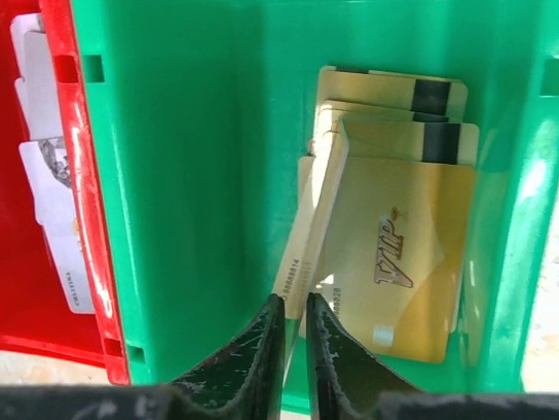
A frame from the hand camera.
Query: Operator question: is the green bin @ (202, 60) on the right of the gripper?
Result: Nope.
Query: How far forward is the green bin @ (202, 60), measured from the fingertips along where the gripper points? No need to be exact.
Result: 7 centimetres.
